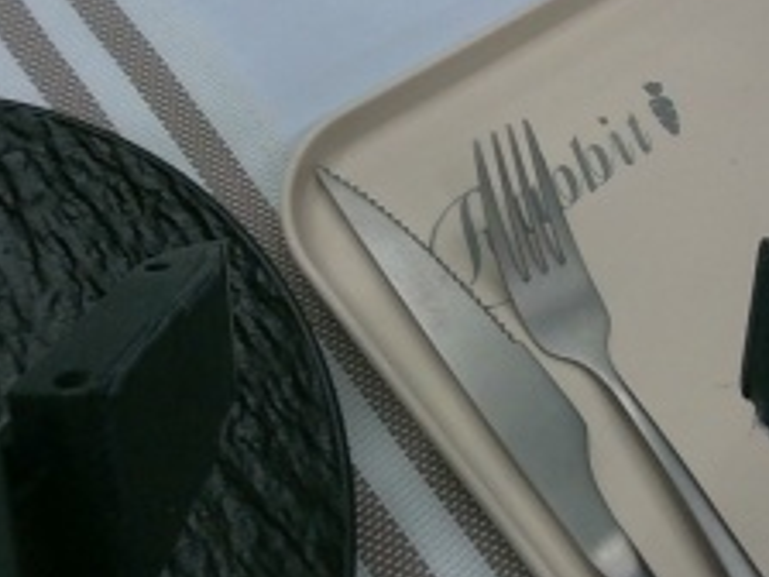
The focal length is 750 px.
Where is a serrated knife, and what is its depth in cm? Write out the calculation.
Pixel: (526, 410)
Edges: (485, 421), (547, 377)
Span in the image = √((547 - 485)² + (421 - 377)²) = 76 px
Actual span ≈ 2.0 cm
Depth = focal length × actual span / span in the image = 750 × 2.0 / 76 = 19.7 cm
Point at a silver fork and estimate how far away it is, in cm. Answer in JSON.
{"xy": [561, 310], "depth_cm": 20.3}
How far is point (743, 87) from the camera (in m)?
0.247
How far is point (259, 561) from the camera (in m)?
0.152
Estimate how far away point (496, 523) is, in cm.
17.5
